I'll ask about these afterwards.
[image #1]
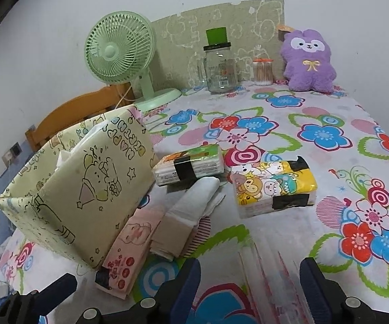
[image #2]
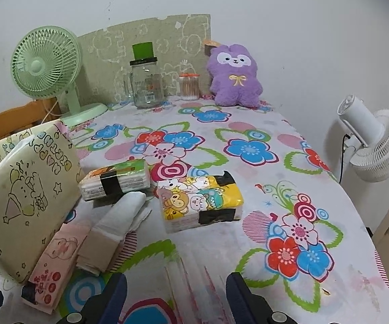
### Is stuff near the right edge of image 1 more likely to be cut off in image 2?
No

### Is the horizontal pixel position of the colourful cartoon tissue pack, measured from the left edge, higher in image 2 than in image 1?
No

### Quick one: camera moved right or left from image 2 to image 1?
Left

